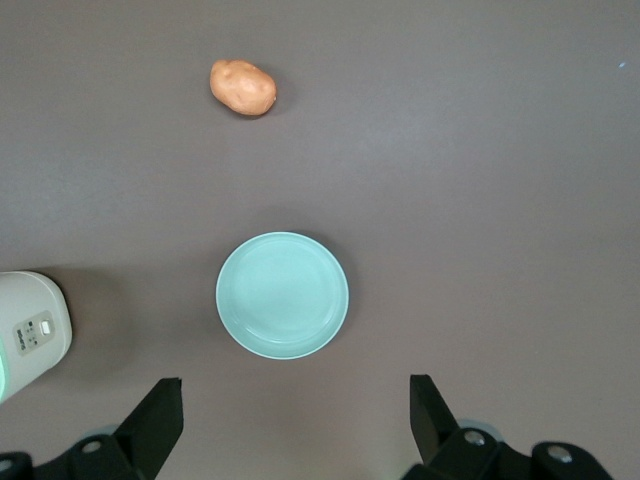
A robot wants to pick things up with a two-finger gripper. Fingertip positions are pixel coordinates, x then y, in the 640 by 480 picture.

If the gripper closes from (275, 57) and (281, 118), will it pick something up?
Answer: No

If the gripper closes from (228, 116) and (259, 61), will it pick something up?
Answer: Yes

